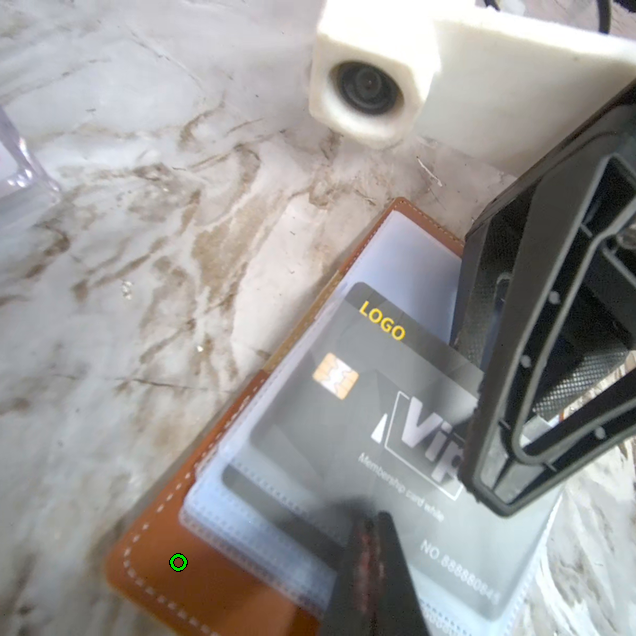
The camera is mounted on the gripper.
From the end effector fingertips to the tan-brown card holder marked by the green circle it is 4.6 cm.
